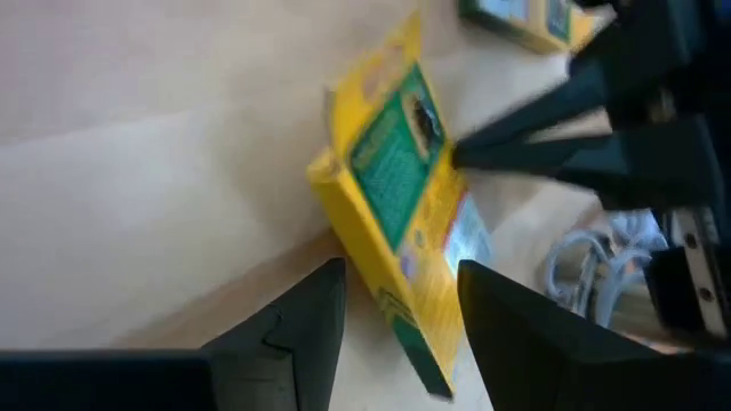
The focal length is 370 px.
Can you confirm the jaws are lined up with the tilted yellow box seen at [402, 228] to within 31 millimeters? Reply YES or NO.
YES

